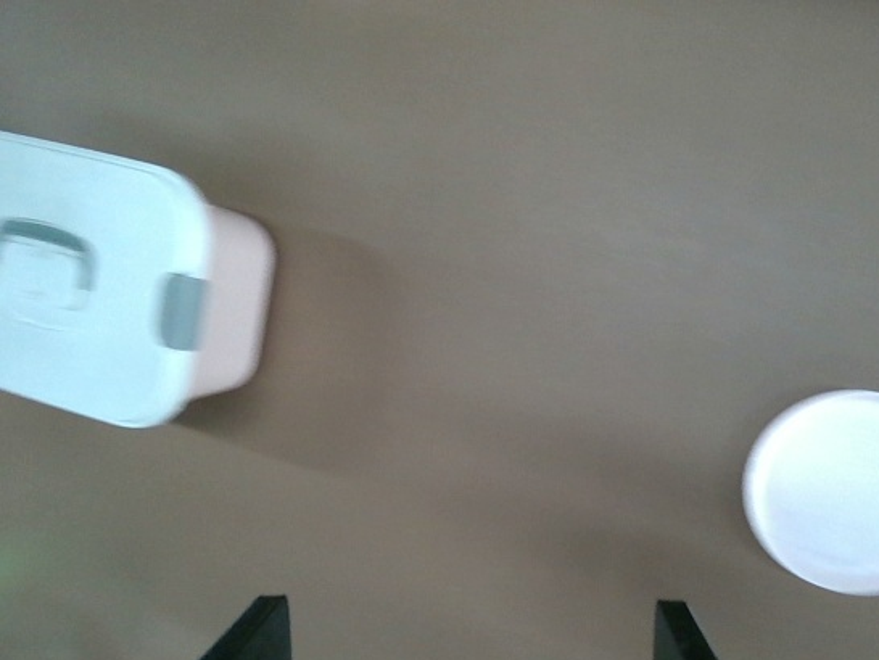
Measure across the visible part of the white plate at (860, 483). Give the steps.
Physical size ≈ 18.7 cm
Edge pixels: (862, 391), (862, 594)
Size in the image = 594 - 391 = 203 px
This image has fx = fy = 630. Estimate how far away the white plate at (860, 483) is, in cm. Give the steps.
Distance = focal length × physical size / size in the image = 630 × 18.7 / 203 = 58.0 cm
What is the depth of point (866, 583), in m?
0.564
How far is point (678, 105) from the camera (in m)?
0.576
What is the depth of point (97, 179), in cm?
56.2
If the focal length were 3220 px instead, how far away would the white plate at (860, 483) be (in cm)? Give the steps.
Distance = focal length × physical size / size in the image = 3220 × 18.7 / 203 = 296.6 cm
